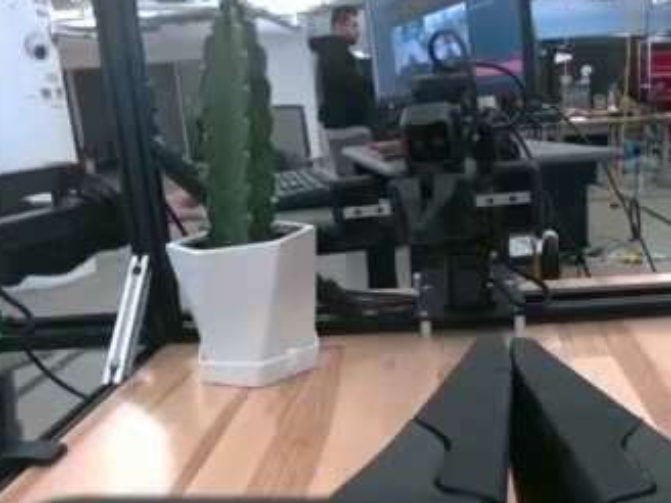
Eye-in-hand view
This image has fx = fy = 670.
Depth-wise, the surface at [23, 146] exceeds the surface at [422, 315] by 331.8 cm.
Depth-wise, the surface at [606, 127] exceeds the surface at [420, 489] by 481.5 cm.
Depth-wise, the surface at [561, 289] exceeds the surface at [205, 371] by 12.5 cm.
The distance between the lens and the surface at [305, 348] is 69.7 cm.
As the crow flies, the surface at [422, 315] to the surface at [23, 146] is 384.5 cm.
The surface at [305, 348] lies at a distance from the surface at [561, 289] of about 33.9 cm.
